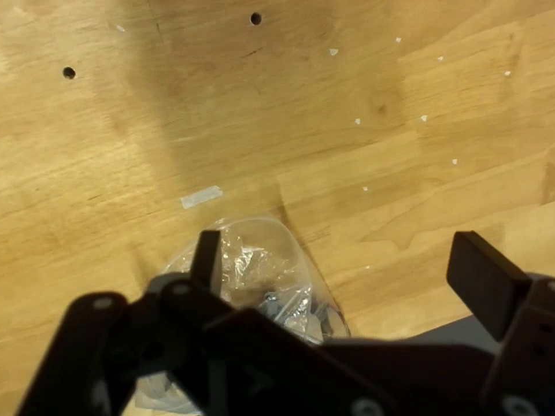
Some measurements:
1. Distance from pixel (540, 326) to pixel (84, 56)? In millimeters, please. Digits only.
351
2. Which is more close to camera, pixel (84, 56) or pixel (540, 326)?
pixel (540, 326)
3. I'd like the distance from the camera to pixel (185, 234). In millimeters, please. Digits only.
425
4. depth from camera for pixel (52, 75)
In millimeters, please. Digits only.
334
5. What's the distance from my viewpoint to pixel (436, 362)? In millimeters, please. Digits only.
91
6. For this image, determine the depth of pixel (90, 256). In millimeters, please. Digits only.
412
